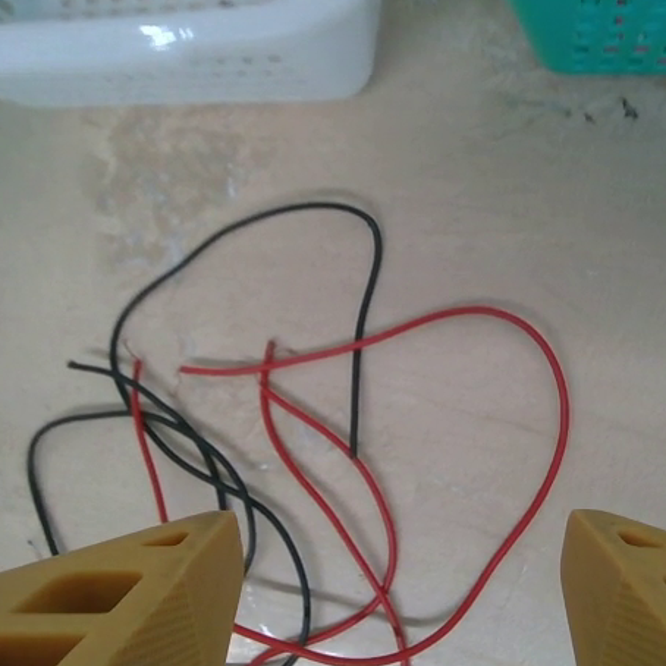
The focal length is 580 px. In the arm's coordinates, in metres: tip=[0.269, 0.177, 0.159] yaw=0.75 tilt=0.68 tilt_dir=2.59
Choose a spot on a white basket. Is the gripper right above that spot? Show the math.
White basket: pixel (35, 43)
Spot straight below the gripper: (480, 477)
Offset right in the image: about -0.128 m
Offset up in the image: about 0.138 m
Image right, in the arm's axes = (cos(yaw), sin(yaw)) = (cos(0.75), sin(0.75)) = (0.732, 0.682)
Image up, in the arm's axes = (-sin(yaw), cos(yaw)) = (-0.682, 0.732)
Move = offset right * image right + offset up * image up = -0.128 * (0.732, 0.682) + 0.138 * (-0.682, 0.732) = (-0.188, 0.014) m
New position = tip + move = (0.269, 0.177) + (-0.188, 0.014) = (0.081, 0.191) m
Length of the move = sqrt((-0.188)^2 + 0.014^2) = 0.189 m
Lined up (within 0.02 m)? 0.189 >= 0.02, so no
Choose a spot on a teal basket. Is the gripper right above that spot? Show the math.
Teal basket: pixel (652, 25)
Spot straight below the gripper: (480, 477)
Offset right in the image: about 0.063 m
Offset up in the image: about 0.147 m
Image right, in the arm's axes = (cos(yaw), sin(yaw)) = (cos(0.75), sin(0.75)) = (0.732, 0.682)
Image up, in the arm's axes = (-sin(yaw), cos(yaw)) = (-0.682, 0.732)
Move = offset right * image right + offset up * image up = 0.063 * (0.732, 0.682) + 0.147 * (-0.682, 0.732) = (-0.054, 0.151) m
New position = tip + move = (0.269, 0.177) + (-0.054, 0.151) = (0.215, 0.328) m
Length of the move = sqrt((-0.054)^2 + 0.151^2) = 0.160 m
Lined up (within 0.02 m)? 0.160 >= 0.02, so no
